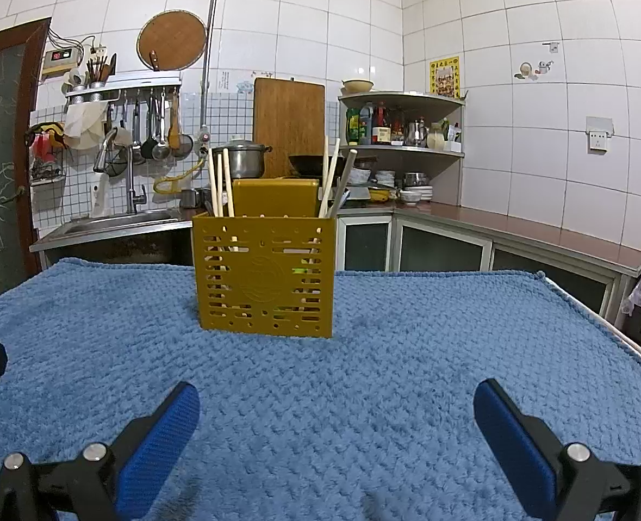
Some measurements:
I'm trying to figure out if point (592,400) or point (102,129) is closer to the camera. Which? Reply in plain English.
It's point (592,400).

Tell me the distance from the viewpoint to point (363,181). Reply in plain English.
About 6.2ft.

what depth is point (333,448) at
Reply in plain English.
About 0.7ft.

